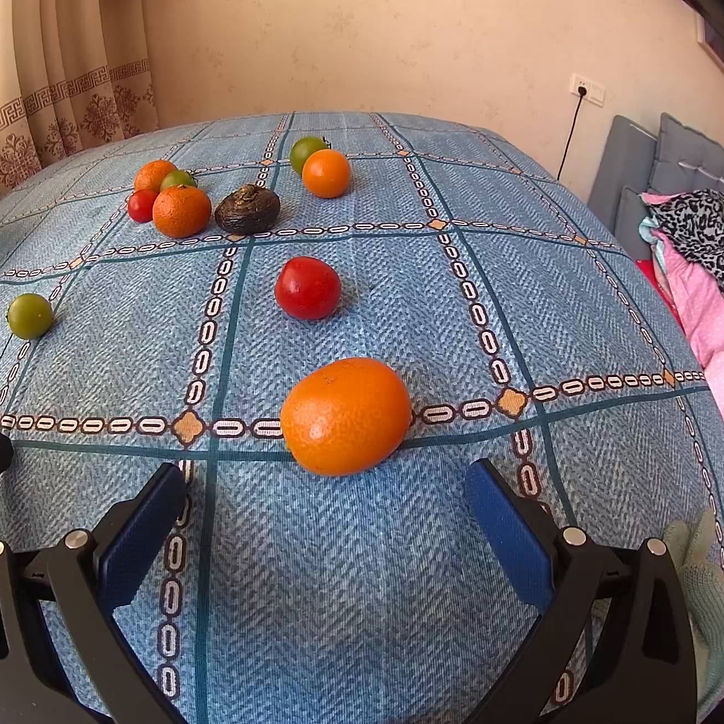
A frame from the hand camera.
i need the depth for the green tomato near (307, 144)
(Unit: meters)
It's about 0.23 meters away.
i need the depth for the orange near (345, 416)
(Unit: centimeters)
9 centimeters from the camera.
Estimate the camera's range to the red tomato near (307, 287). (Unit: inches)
Somewhere near 5 inches.
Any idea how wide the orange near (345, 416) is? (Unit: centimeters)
Around 4 centimeters across.
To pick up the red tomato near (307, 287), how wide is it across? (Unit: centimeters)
About 3 centimeters across.
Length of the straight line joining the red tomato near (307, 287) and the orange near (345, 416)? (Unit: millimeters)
66 millimeters or so.
